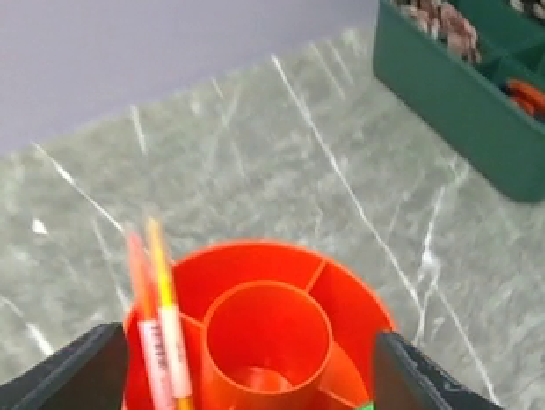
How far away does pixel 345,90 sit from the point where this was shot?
0.652 m.
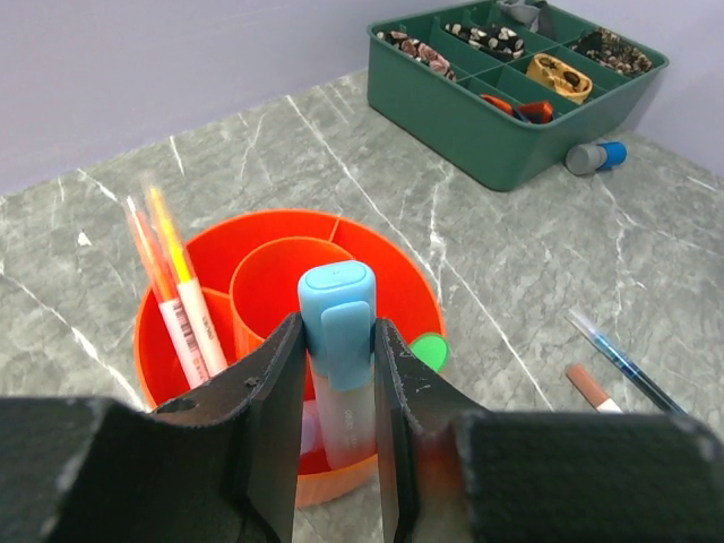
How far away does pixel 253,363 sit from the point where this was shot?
0.099 m.
